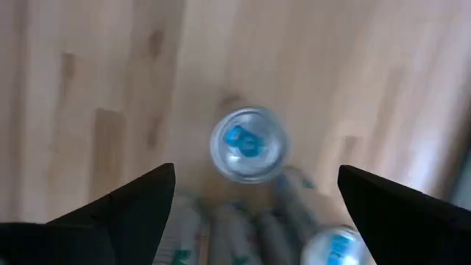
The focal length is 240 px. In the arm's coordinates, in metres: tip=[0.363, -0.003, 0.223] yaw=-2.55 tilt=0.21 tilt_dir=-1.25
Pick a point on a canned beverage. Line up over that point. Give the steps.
Canned beverage: at (249, 139)
Where the gripper would land: (250, 146)
Offset right in the picture ≈ -0.001 m
Offset up in the picture ≈ 0.006 m
Picture right, in the arm's axes = (cos(yaw), sin(yaw)) = (cos(-2.55), sin(-2.55)) = (-0.830, -0.558)
Picture up, in the arm's axes = (-sin(yaw), cos(yaw)) = (0.558, -0.830)
Move = offset right × picture right + offset up × picture up = -0.001 × (-0.830, -0.558) + 0.006 × (0.558, -0.830) = (0.004, -0.004) m
Target = tip + move = (0.363, -0.003) + (0.004, -0.004) = (0.367, -0.007) m
Length of the move = √(0.004² + (-0.004)²) = 0.006 m
Lined up already (within 0.02 m)? 0.006 < 0.02, so yes
